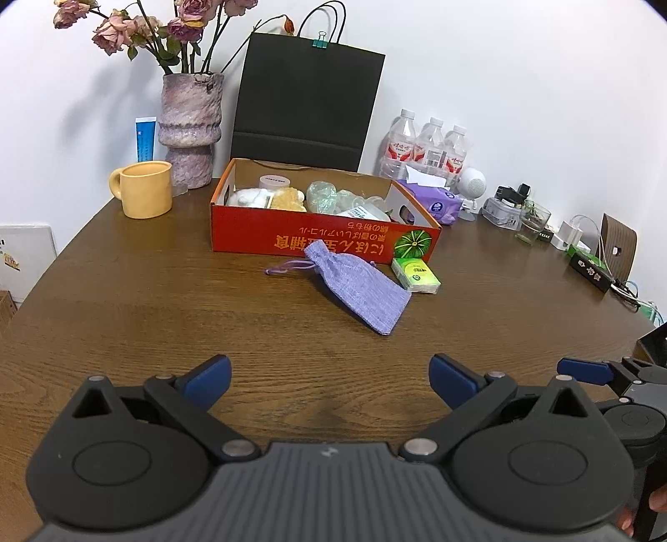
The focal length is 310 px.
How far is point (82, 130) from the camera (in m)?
0.509
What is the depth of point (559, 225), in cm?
89.1
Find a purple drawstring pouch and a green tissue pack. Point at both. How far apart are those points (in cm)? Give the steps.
Purple drawstring pouch: pixel (359, 288), depth ≈ 34.4 cm
Green tissue pack: pixel (416, 274), depth ≈ 41.3 cm
Difference across the image ≈ 8.6 cm
Depth difference = 41.3 - 34.4 = 6.9 cm
Total distance = √(difference across the image² + depth difference²) = √(8.6² + 6.9²) = 11.0 cm
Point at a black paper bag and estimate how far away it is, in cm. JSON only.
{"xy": [304, 100], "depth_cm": 49.5}
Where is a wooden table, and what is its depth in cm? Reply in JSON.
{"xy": [167, 317], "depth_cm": 28.8}
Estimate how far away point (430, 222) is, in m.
0.461
